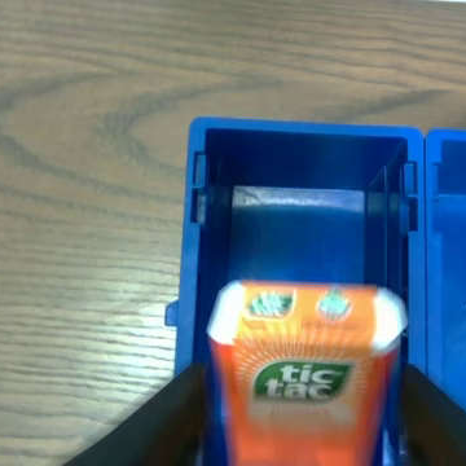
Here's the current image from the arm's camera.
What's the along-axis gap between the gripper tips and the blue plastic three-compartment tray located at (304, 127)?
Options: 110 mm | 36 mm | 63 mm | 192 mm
110 mm
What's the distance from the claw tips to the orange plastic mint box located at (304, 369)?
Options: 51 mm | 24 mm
24 mm
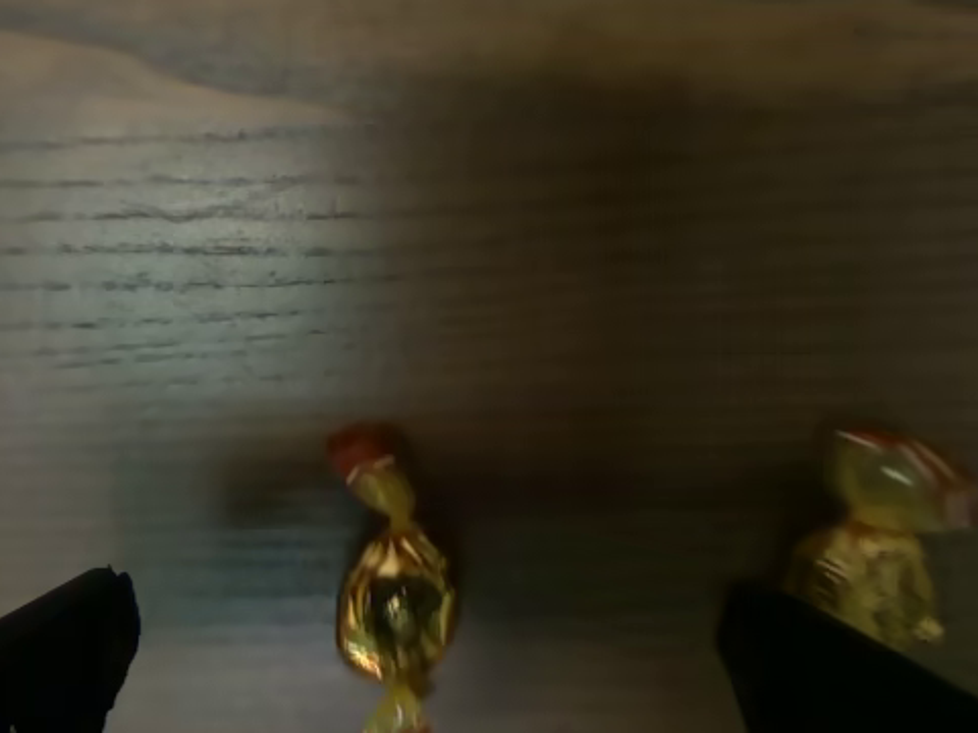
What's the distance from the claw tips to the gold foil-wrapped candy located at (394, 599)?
13 mm
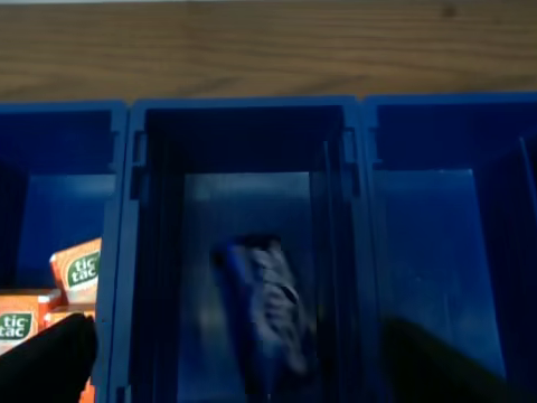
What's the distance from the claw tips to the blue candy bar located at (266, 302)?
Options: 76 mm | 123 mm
76 mm
